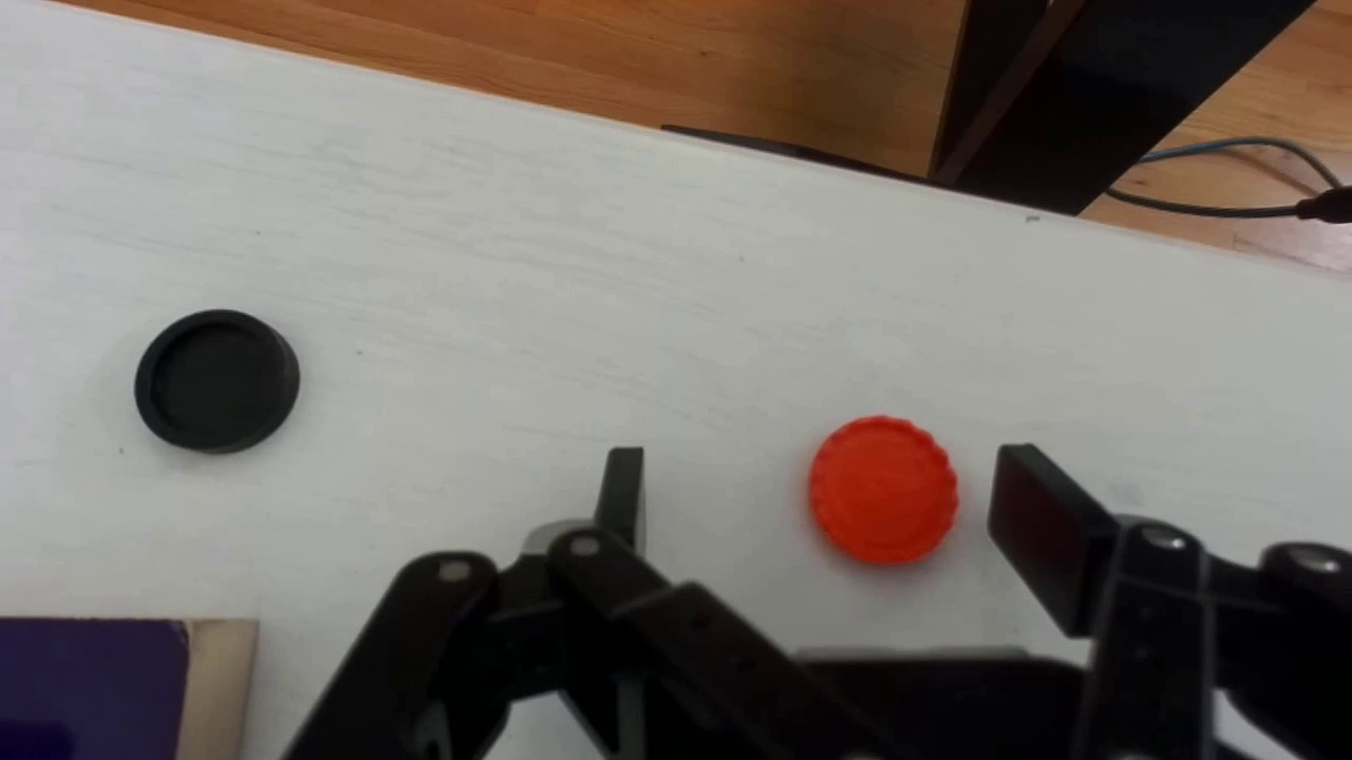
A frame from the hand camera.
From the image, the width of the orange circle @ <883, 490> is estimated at 0.03 m.
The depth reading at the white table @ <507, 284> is 0.18 m.
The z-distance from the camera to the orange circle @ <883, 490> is 0.17 m.
